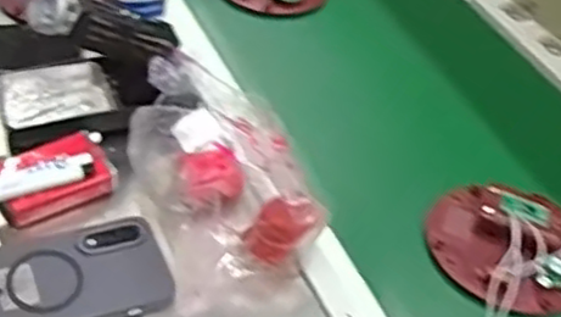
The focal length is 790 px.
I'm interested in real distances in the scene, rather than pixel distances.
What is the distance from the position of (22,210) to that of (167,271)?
4.73 inches

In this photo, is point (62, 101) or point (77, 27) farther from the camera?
point (62, 101)

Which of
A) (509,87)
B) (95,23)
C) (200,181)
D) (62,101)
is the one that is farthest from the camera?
(509,87)

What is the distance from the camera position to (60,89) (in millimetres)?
684

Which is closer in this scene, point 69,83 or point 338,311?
point 338,311

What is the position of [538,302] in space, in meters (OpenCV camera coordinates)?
(0.184, 0.105, 0.603)

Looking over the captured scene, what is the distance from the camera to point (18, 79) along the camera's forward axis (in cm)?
67.0

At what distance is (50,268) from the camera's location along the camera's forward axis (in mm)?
538

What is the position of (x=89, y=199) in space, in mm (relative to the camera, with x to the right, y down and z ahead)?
(-149, 32, 600)

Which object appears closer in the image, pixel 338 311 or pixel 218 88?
pixel 338 311

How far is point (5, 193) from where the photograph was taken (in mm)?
556

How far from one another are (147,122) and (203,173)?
0.299ft

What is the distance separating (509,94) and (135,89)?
2.177 ft

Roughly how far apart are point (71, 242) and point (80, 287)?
1.61 inches

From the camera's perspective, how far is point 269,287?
59.2 centimetres

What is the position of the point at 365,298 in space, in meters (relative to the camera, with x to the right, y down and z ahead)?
(0.061, 0.103, 0.591)

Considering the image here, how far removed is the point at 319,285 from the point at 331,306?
0.057ft

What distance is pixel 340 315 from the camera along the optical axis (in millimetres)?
578

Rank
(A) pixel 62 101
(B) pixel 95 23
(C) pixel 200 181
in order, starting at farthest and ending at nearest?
(A) pixel 62 101 → (B) pixel 95 23 → (C) pixel 200 181

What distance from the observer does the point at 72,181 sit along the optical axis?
58.2 cm

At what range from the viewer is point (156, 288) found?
55.4cm

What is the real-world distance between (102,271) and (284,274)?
0.14 m

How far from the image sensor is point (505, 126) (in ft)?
3.80
